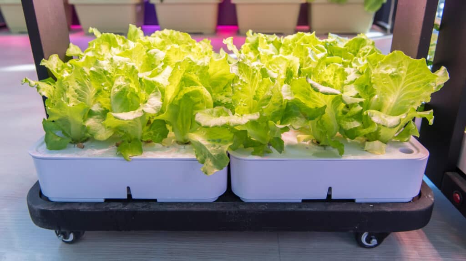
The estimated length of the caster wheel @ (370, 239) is 0.058 m.
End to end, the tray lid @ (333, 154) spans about 0.349 m.
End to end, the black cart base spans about 0.699 m.
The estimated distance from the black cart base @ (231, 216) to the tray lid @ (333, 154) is 0.207 m.
